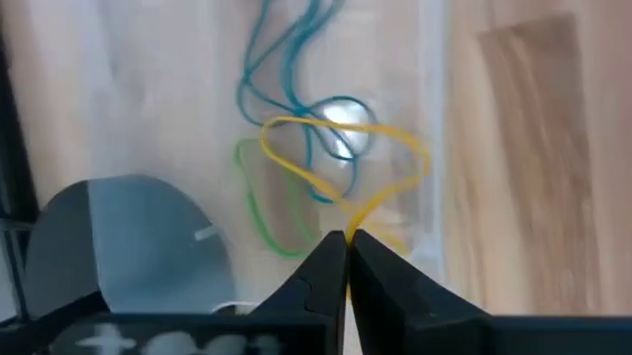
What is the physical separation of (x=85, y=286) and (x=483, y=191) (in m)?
0.246

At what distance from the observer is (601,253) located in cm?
16.3

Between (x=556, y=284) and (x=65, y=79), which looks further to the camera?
(x=65, y=79)

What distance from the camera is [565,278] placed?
16.8 centimetres

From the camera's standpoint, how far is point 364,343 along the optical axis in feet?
0.282

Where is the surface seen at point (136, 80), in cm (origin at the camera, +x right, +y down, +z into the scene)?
(-11.7, -6.3, 23.5)

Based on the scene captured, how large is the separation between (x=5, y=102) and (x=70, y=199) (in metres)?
0.109

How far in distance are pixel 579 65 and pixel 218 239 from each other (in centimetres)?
20.9

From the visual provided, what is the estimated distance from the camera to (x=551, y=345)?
0.115 feet

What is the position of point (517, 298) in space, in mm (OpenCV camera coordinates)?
(100, 60, 176)

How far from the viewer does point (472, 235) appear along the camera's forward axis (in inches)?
7.06

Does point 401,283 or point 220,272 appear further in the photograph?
point 220,272

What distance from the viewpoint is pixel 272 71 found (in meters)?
0.204

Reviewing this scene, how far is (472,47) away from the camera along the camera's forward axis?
17.2 cm

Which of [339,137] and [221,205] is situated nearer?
[339,137]

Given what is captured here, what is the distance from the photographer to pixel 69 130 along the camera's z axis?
257 mm

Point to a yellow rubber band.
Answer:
(387, 130)

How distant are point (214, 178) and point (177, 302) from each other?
7.4cm
